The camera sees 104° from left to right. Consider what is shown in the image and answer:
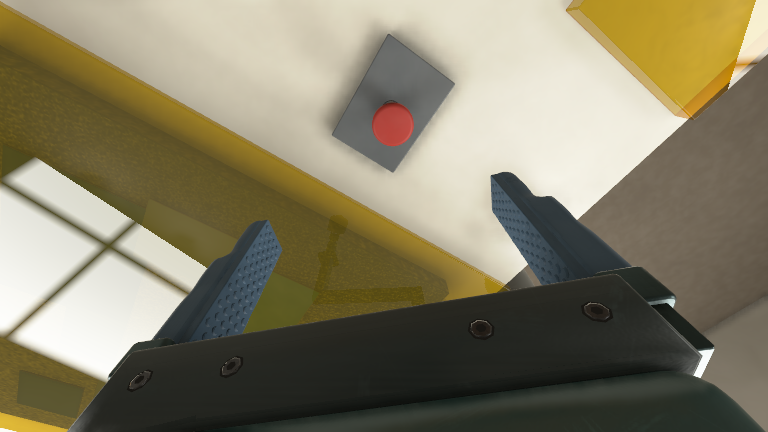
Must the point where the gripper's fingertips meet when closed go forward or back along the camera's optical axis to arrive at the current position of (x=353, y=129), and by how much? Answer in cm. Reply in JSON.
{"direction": "forward", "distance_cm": 24.8}

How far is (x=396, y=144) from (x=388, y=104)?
0.04 m

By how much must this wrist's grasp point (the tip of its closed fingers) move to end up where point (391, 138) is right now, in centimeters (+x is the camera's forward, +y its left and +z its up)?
(16.8, -1.0, 8.1)

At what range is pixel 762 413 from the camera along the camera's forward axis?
147.4 cm

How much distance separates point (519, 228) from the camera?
0.381 feet

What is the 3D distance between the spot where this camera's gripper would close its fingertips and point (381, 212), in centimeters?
33.0

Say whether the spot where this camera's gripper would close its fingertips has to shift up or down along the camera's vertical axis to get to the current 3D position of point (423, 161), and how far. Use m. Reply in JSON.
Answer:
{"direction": "up", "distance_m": 0.079}

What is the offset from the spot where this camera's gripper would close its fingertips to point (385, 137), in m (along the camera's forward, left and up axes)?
(0.167, -0.004, 0.082)

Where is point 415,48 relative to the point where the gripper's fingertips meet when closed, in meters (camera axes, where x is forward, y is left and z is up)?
(0.218, -0.041, 0.205)

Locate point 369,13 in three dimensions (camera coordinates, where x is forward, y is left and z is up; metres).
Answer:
(0.353, 0.017, 0.236)

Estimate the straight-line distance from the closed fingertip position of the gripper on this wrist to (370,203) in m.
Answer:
0.32

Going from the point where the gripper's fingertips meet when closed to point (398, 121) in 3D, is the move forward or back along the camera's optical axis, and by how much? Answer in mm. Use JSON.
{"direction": "forward", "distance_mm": 159}

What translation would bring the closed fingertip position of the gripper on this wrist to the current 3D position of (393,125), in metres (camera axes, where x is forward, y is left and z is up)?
(0.161, -0.012, 0.093)

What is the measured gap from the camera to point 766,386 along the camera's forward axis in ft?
4.93

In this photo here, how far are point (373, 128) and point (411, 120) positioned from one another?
0.04m

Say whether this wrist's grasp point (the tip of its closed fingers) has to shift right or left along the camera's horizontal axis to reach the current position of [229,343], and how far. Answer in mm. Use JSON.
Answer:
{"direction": "left", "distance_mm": 32}

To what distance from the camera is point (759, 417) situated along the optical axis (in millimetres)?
1476

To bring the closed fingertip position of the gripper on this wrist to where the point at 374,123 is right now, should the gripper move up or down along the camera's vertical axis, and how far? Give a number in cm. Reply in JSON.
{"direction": "up", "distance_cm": 9.5}

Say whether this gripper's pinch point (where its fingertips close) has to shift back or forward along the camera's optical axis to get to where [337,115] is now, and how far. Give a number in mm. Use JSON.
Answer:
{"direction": "forward", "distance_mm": 256}

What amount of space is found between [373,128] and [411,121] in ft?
0.13
